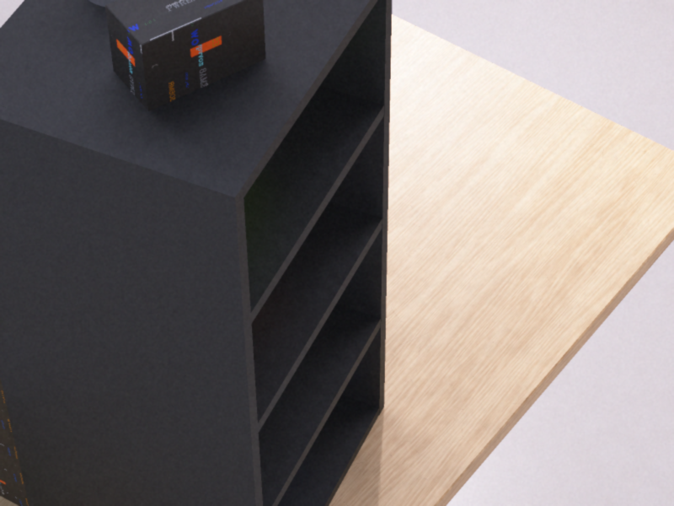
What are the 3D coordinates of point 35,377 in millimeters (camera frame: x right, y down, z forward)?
(-318, 131, 1994)

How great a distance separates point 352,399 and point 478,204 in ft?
1.280

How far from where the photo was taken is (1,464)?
7.271 feet

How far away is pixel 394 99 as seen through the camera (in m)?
2.740

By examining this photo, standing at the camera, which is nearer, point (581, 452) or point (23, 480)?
point (23, 480)

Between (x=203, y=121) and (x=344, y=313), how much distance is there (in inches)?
22.48

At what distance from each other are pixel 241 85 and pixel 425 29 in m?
2.182

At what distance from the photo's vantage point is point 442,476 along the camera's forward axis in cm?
229.3

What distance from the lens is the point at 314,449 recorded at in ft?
7.557

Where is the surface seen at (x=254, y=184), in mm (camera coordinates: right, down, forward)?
(-82, -69, 1887)

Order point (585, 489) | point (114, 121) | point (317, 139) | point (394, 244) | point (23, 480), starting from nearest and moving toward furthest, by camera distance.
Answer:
point (114, 121) → point (317, 139) → point (23, 480) → point (394, 244) → point (585, 489)

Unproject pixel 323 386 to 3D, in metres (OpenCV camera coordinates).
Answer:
(-0.015, 0.152, 2.150)

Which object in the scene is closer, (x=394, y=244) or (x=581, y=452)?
(x=394, y=244)

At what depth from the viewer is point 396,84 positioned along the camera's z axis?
2.760 metres

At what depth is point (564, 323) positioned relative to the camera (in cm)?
245.4

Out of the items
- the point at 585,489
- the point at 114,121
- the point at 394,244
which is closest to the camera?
the point at 114,121

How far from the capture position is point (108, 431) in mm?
2008

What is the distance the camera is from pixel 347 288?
2.205 meters

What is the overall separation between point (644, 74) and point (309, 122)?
77.03 inches

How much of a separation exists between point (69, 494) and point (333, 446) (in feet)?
1.123

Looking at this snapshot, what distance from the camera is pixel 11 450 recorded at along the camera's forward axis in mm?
2178

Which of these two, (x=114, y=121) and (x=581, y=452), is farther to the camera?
(x=581, y=452)

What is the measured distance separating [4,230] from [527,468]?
4.943 ft
